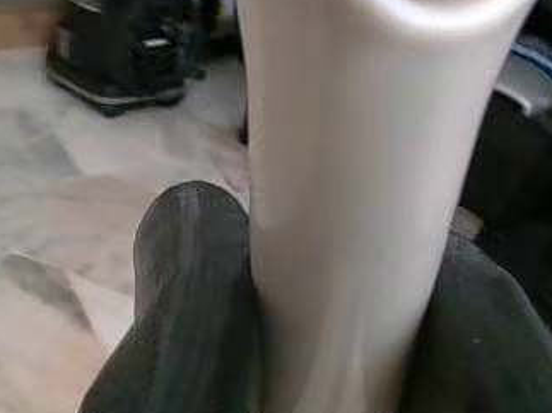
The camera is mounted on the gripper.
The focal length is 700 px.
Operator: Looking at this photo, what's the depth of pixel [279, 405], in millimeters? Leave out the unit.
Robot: 86
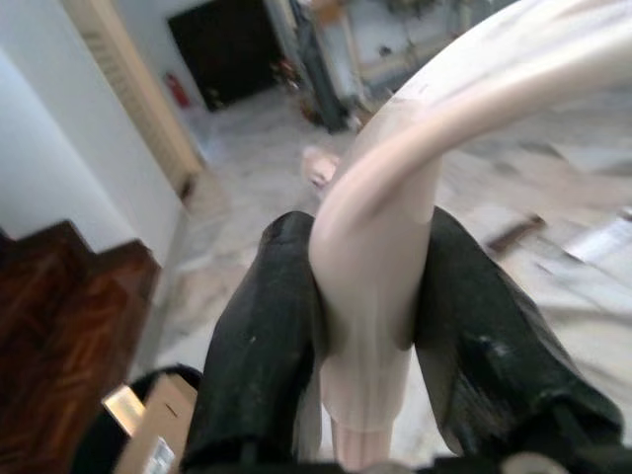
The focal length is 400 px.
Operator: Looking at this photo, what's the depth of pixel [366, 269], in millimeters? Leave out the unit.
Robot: 64
